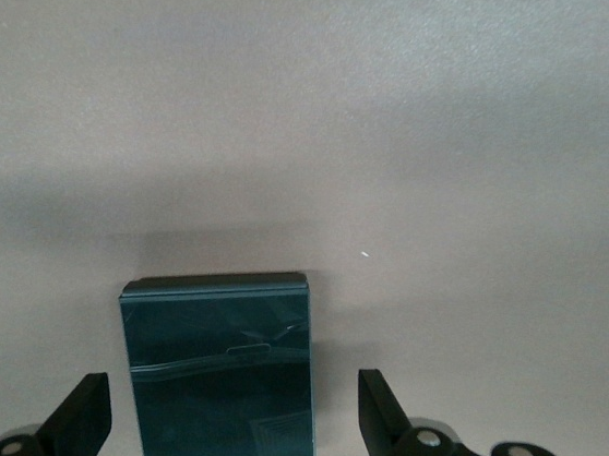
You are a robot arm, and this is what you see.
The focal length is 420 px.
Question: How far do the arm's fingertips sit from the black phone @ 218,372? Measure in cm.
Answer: The black phone @ 218,372 is 0.7 centimeters away.

